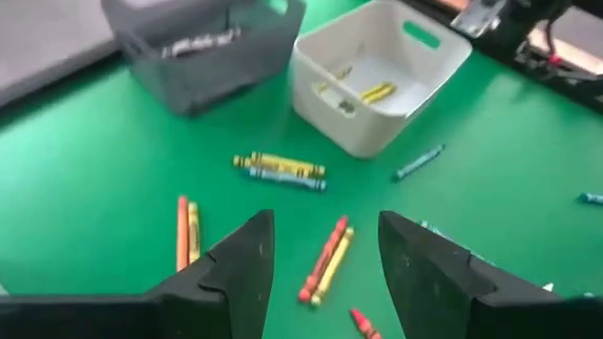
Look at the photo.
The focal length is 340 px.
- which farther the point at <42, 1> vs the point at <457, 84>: the point at <42, 1>
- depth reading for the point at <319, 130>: 39.4 centimetres
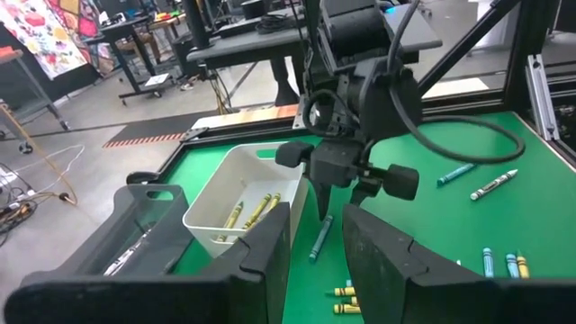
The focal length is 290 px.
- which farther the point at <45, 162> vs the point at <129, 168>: the point at <45, 162>
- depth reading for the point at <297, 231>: 43.3 centimetres
